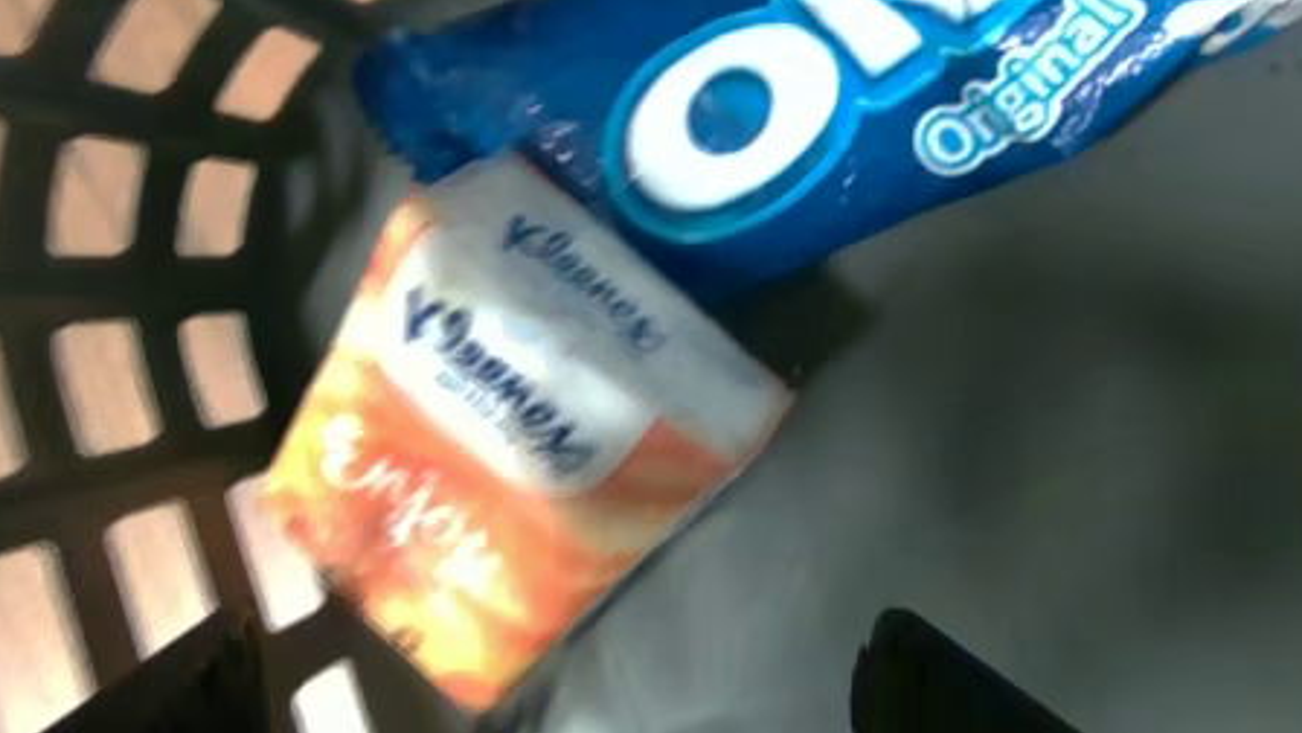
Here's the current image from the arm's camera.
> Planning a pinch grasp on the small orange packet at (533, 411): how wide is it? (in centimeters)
about 5.0 centimeters
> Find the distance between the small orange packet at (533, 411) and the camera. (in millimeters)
about 115 millimeters
